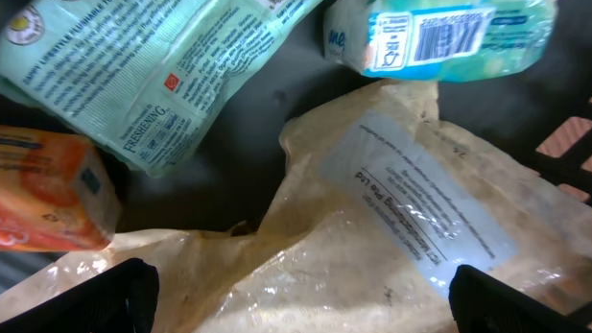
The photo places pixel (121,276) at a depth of 8.2 cm.
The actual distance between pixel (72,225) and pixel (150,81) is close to 5.9 cm.
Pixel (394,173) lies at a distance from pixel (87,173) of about 10.8 cm.
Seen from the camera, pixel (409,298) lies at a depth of 10.4 cm.
